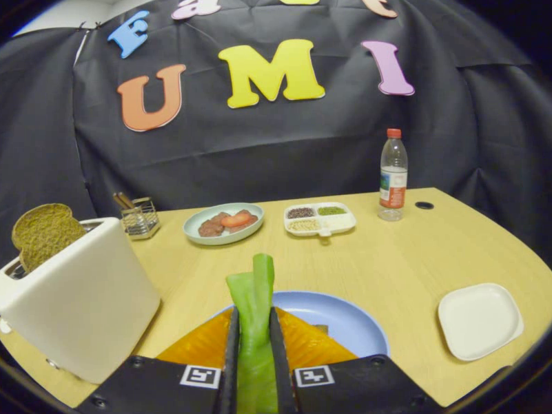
The image puts the spot at (372, 206) at a depth of 58.0 cm.
In the real scene, the spot at (375, 311) and the spot at (344, 162) are separated by 66.1 cm, point to point.
The camera is separated from the spot at (239, 245) by 46.8 cm.
